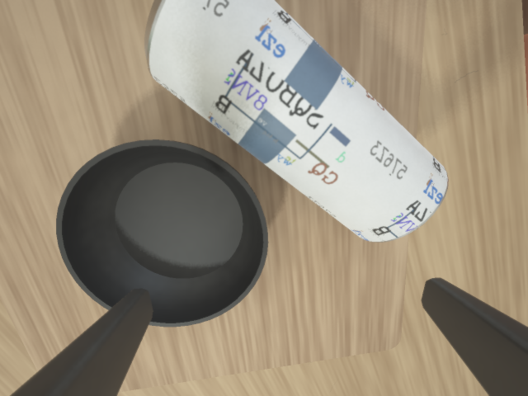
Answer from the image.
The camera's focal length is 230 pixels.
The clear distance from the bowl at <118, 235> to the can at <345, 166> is 10 mm.
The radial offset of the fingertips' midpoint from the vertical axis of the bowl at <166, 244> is 55 mm.
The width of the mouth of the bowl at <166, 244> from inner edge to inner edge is 95 mm.
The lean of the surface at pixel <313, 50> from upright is 48°.
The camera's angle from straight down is 17°.
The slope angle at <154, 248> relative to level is 0°.
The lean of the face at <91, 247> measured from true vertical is 23°.
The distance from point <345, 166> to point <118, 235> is 131 mm.
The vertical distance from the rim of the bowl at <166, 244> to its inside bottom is 25 mm.
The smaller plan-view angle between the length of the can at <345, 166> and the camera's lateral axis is 38°.
